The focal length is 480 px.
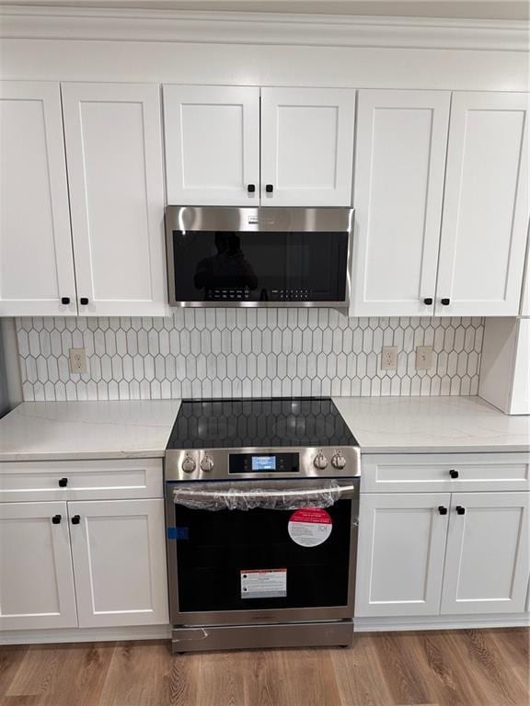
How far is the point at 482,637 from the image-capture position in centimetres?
203

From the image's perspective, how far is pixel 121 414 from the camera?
83.5 inches

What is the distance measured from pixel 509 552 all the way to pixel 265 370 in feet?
4.23

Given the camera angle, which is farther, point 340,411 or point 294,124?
point 340,411

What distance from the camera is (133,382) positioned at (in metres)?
2.30

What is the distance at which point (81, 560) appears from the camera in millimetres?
1846

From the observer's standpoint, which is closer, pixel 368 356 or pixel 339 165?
pixel 339 165

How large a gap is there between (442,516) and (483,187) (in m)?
1.32

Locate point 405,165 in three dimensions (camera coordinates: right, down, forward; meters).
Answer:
(0.55, -0.74, 1.88)

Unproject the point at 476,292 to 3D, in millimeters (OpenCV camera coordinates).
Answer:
(894, -255, 2012)

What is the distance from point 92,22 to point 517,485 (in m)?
2.37

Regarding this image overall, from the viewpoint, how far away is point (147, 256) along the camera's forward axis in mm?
1897

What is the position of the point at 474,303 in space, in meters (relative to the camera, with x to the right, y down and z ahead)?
(0.89, -0.21, 2.02)

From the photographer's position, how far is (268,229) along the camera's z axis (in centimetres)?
184

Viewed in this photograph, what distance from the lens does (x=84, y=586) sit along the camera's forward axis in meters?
1.87

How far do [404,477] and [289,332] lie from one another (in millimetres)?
850

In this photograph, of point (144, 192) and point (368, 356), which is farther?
point (368, 356)

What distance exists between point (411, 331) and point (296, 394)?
643 millimetres

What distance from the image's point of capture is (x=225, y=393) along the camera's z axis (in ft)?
7.63

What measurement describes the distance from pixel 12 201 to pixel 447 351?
6.67 ft

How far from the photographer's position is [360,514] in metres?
1.87
